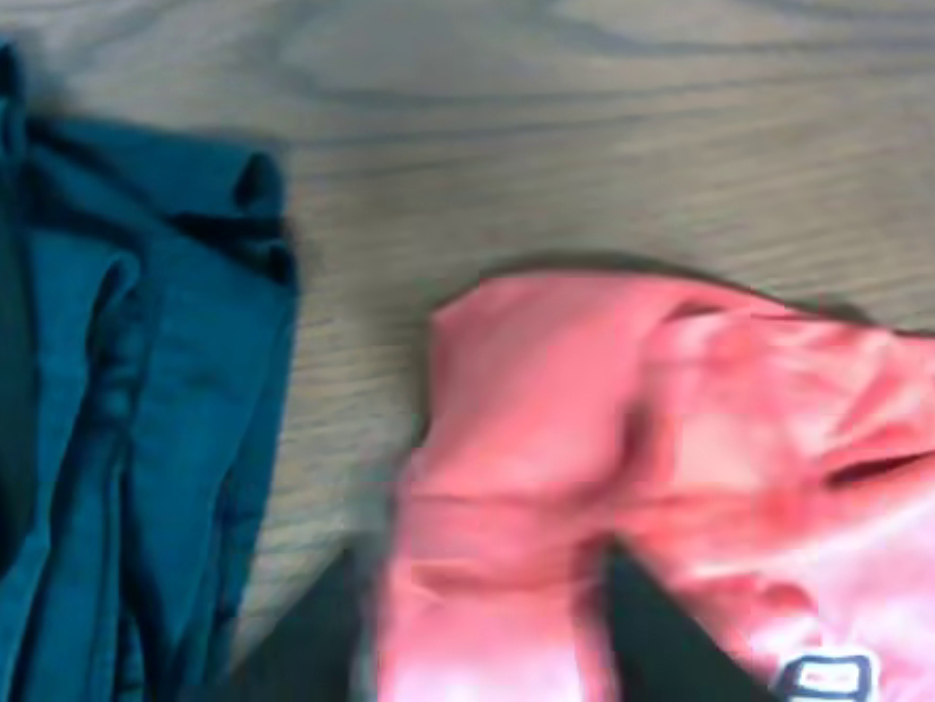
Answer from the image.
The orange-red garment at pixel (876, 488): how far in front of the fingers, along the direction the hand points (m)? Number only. 0.132
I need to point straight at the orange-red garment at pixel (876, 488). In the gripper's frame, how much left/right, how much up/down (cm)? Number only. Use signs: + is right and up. (14.7, -9.6)
